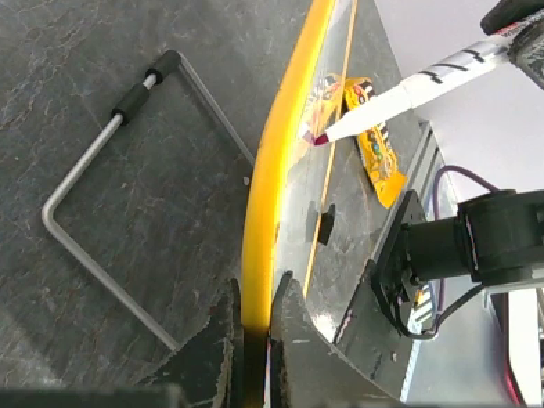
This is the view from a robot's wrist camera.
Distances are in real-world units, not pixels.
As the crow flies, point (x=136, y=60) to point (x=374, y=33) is 46.9 cm.
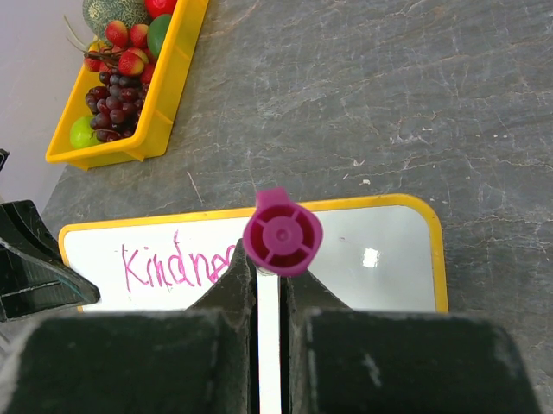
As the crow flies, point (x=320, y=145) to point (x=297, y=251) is 30.9 cm.
